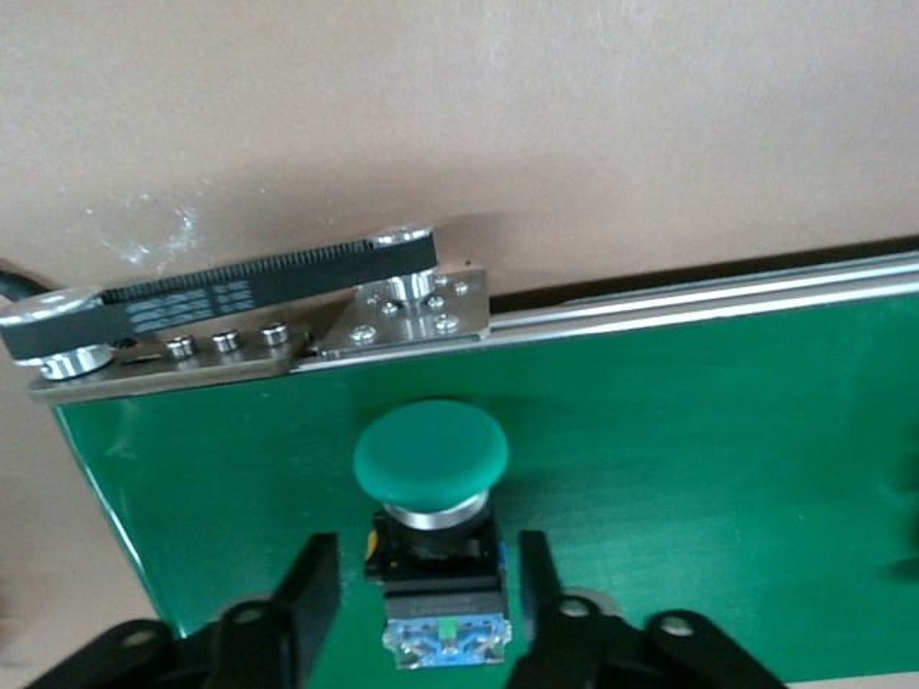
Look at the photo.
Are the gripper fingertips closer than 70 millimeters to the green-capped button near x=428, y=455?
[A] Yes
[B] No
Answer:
[A]
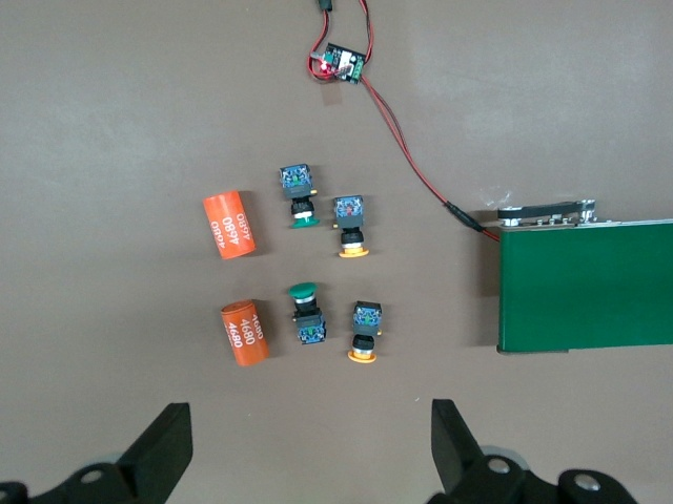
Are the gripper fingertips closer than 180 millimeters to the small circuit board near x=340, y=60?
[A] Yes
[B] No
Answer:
[B]
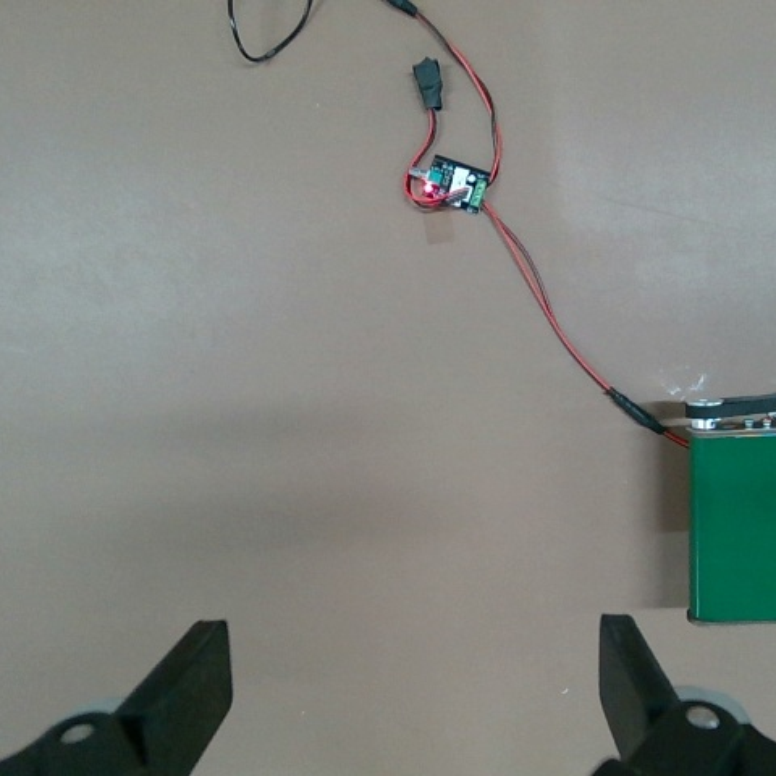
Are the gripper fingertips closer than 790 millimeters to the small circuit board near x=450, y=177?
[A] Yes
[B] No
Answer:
[A]
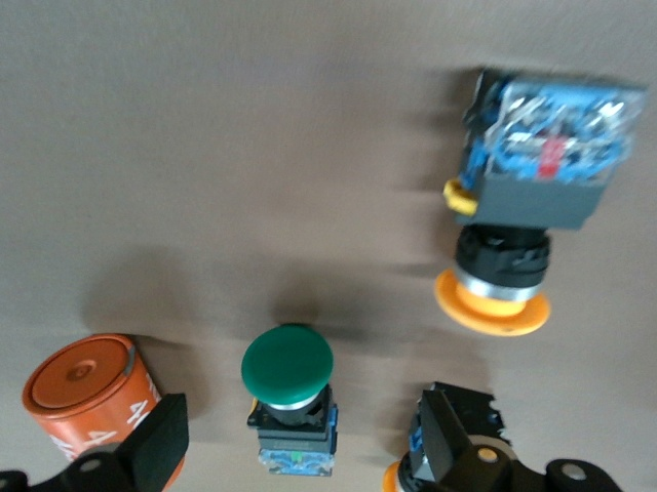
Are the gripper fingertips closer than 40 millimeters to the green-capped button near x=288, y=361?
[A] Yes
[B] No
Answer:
[A]
